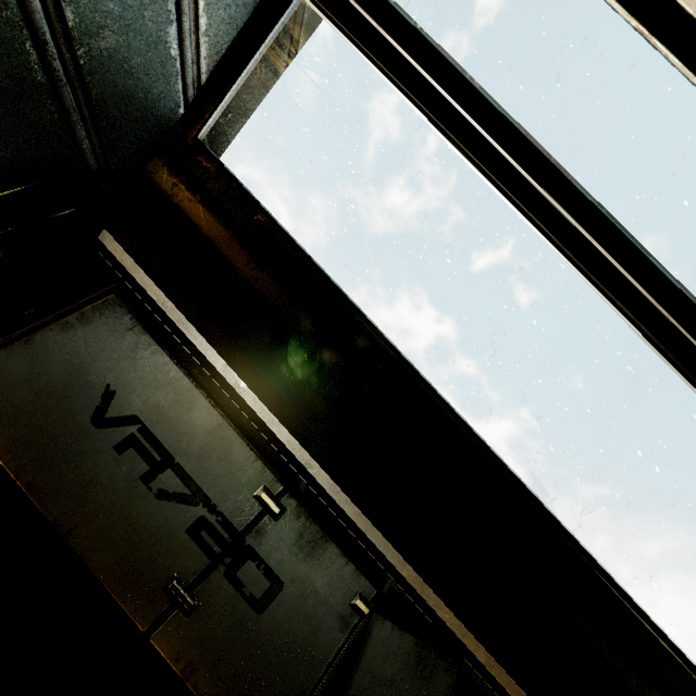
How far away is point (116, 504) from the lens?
115 cm

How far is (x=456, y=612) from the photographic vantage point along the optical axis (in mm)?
1308

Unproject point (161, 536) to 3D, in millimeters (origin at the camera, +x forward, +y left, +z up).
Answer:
(1154, 619, -626)

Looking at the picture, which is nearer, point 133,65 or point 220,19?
point 133,65

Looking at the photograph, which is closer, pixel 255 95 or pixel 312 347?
pixel 312 347

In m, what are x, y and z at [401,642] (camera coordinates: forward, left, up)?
(1.26, -0.20, -1.07)

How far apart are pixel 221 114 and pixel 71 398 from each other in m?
1.22

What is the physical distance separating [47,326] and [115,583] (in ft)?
2.99

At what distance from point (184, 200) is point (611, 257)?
1462 mm

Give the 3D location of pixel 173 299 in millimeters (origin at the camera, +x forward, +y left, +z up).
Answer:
(1392, 698, 194)

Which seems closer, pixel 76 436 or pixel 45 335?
pixel 76 436

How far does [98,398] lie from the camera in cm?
124

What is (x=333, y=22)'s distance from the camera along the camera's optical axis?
1118mm

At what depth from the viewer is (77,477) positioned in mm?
1138

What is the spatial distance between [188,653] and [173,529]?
0.36 meters

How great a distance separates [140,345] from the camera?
1355 millimetres

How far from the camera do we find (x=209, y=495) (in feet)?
4.08

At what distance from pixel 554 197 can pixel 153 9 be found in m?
1.26

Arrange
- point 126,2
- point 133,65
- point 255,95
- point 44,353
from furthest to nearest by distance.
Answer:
point 255,95
point 44,353
point 133,65
point 126,2

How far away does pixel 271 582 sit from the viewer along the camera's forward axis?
1209mm

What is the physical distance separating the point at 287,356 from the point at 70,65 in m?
1.01

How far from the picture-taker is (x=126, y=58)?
3.32 feet

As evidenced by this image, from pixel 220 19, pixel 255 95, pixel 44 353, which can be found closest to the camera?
pixel 220 19
